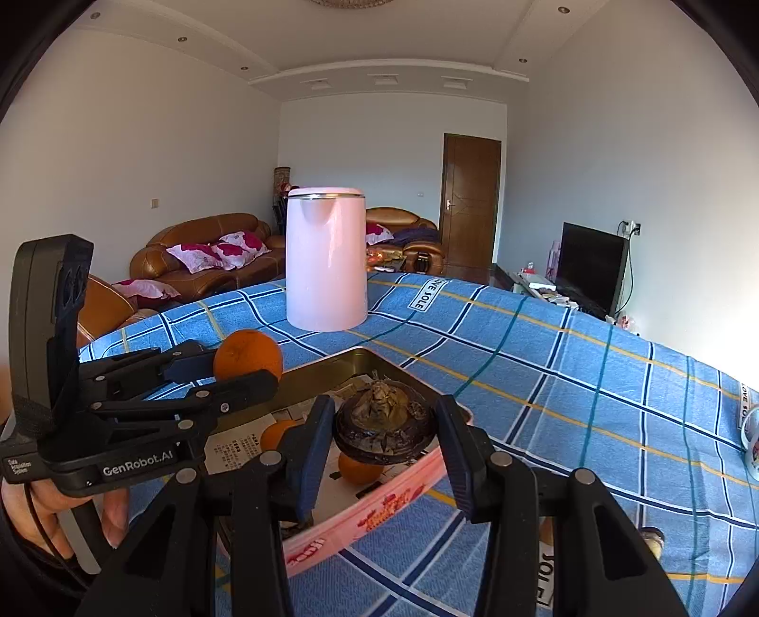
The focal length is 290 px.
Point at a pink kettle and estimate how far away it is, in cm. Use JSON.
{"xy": [325, 253], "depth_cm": 40.1}
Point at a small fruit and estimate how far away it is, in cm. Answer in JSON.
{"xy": [356, 472], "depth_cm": 18.8}
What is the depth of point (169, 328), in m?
0.368
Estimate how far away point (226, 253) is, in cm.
227.9
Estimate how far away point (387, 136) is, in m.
3.625
